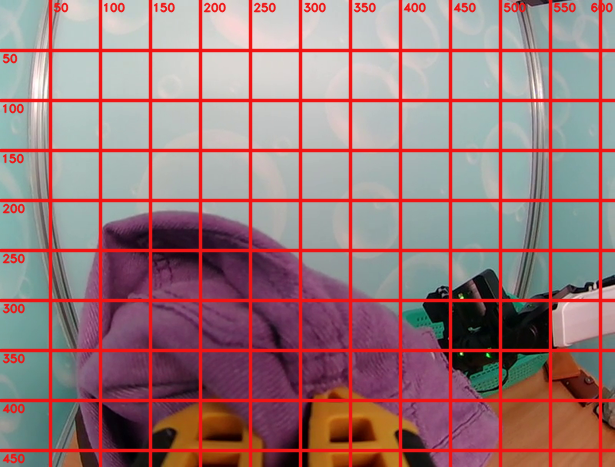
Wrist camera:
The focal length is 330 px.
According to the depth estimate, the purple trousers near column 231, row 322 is 7.6 cm from the camera.
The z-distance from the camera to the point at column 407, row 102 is 59.7 cm.
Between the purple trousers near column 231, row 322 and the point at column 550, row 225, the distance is 95.8 cm.
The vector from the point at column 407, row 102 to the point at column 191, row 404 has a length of 67.1 cm.
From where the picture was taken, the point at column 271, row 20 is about 51.5 cm away.
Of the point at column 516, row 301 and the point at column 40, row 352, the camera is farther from the point at column 516, row 301.
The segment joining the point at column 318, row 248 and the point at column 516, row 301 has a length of 52.5 cm.
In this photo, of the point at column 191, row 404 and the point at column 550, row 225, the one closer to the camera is the point at column 191, row 404.
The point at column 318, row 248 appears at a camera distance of 64.6 cm.
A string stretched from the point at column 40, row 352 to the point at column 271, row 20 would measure 78.1 cm.
